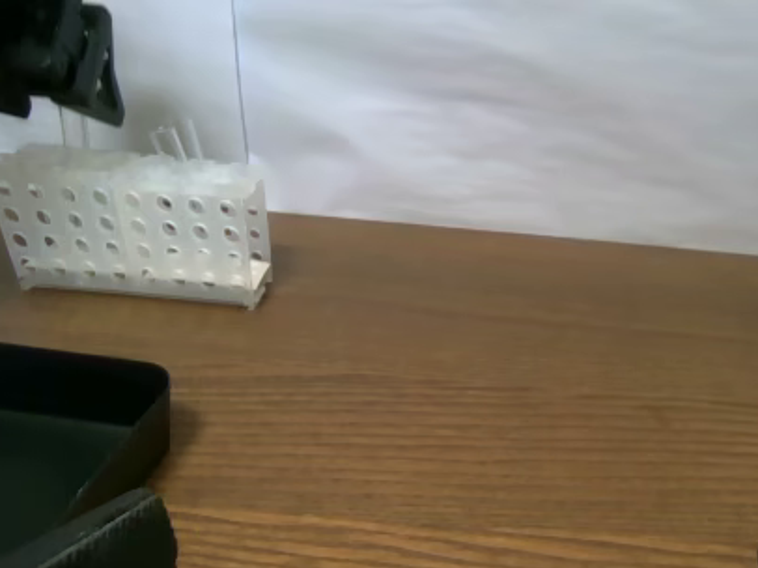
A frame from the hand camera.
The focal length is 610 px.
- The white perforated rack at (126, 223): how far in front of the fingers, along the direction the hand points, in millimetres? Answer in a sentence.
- The forward offset of the white perforated rack at (126, 223) from the gripper's fingertips along the approach axis is 342 mm.
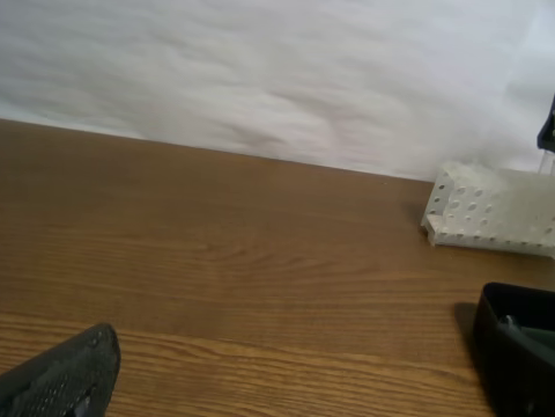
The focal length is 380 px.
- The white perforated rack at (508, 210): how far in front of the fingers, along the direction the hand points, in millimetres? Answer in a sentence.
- The forward offset of the white perforated rack at (508, 210) from the gripper's fingertips along the approach axis is 355 mm.
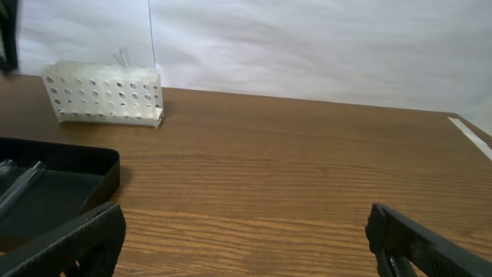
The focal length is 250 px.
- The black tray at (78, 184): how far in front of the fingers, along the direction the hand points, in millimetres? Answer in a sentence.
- The forward offset of the black tray at (78, 184) from the gripper's fingertips along the approach axis is 185 mm.
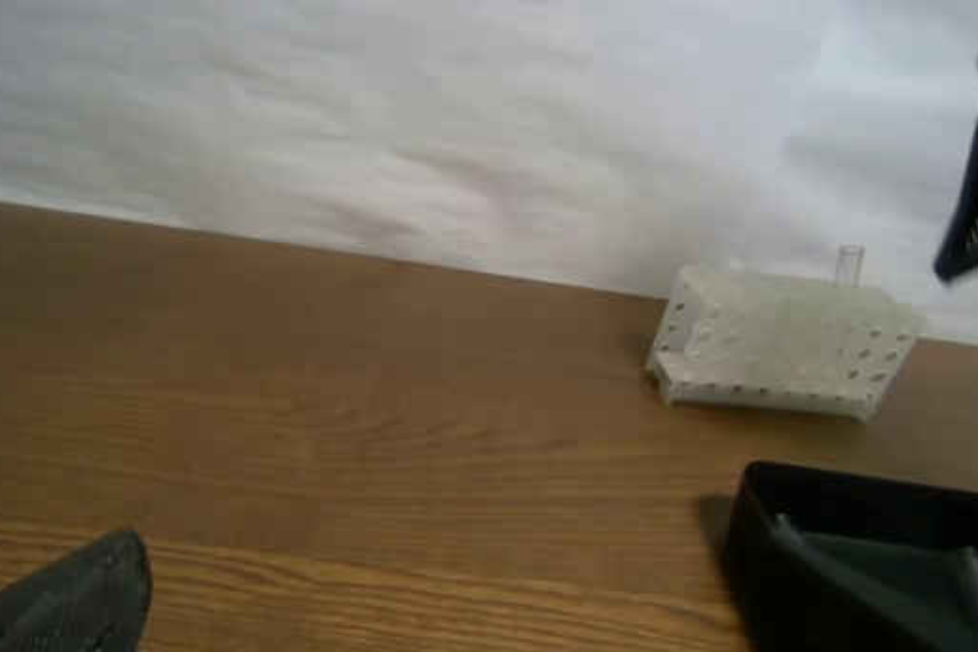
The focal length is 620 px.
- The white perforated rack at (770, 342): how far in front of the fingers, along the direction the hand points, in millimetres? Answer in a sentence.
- The forward offset of the white perforated rack at (770, 342) from the gripper's fingertips along the approach axis is 354 mm.
